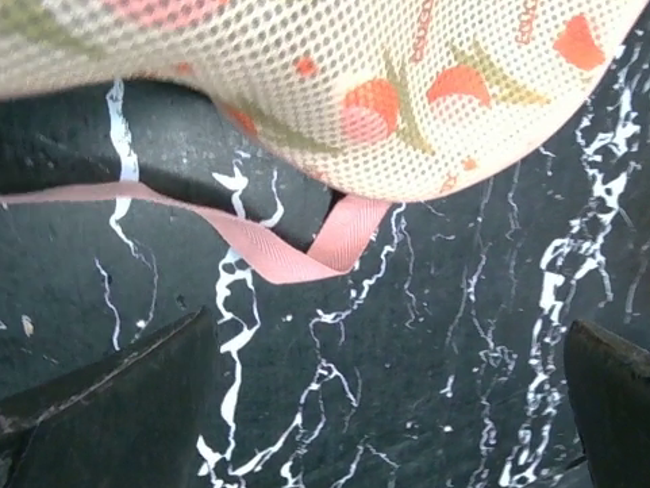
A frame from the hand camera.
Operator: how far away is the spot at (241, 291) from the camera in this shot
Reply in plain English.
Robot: The estimated depth of the spot at (241, 291) from the camera is 24 centimetres.
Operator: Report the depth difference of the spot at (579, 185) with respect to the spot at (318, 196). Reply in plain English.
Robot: Subtracting the depth of the spot at (318, 196) from that of the spot at (579, 185) gives 7 centimetres.
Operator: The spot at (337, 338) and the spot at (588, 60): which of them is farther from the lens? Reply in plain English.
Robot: Between the spot at (337, 338) and the spot at (588, 60), the more distant from the lens is the spot at (337, 338).
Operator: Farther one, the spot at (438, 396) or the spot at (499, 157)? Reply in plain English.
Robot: In this photo, of the spot at (438, 396) and the spot at (499, 157), the more distant one is the spot at (438, 396).
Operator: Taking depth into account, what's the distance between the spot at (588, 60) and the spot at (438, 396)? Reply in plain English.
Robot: The 3D distance between the spot at (588, 60) and the spot at (438, 396) comes to 20 centimetres.
